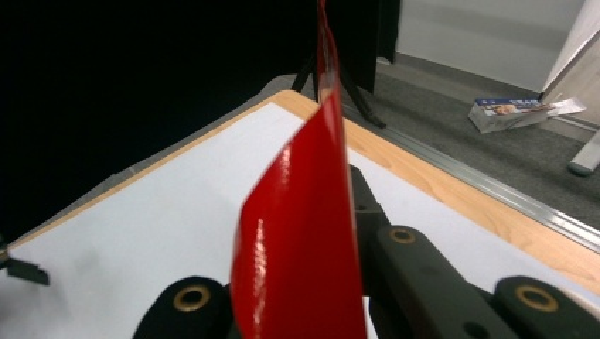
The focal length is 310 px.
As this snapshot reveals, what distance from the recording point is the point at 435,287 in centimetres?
5.5

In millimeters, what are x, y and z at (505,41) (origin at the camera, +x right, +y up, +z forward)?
(875, 542, 1293)

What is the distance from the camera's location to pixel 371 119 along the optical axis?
4.643 ft

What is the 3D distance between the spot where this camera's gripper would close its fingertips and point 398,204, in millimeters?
281

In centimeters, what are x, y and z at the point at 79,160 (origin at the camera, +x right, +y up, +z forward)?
(-69.3, 2.8, 96.4)

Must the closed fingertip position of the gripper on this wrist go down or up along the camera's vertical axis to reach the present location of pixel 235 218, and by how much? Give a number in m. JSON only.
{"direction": "down", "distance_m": 0.056}

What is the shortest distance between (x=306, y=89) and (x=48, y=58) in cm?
109.5

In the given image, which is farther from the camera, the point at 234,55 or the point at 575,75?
the point at 575,75

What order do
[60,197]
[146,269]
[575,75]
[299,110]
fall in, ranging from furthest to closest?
[575,75], [60,197], [299,110], [146,269]

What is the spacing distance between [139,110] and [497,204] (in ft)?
3.425

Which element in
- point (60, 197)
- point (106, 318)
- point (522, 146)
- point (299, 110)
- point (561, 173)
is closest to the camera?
point (106, 318)

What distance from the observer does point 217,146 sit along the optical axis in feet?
1.618

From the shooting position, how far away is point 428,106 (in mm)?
1478

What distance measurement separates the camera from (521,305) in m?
0.054

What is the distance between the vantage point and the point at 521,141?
1.243 meters

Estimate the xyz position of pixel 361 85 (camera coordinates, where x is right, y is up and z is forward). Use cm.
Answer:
(28.4, 38.4, 140.8)

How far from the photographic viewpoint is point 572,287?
293 mm

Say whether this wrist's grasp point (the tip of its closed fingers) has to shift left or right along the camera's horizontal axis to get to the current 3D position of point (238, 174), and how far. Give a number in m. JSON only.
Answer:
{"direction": "left", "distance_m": 0.097}

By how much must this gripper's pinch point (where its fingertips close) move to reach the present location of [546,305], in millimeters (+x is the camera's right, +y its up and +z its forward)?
(35, -18, -58)

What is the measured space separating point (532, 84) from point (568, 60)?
0.248 metres

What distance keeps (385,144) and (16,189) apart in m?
1.033

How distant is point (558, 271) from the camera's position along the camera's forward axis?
306mm

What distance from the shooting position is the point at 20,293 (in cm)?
36.2

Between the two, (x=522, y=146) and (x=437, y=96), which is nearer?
(x=522, y=146)

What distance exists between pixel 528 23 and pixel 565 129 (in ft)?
1.497

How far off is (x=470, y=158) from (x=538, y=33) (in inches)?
21.79

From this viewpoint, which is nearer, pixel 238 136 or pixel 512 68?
pixel 238 136
